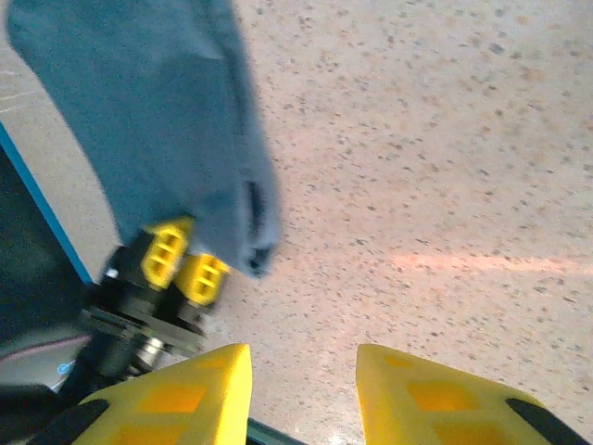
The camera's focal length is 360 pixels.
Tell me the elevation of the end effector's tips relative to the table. roughly 12.4 cm
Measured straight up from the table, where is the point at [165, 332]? roughly 8.2 cm
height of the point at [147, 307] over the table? roughly 8.4 cm
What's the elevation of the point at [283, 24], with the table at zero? roughly 0.0 cm
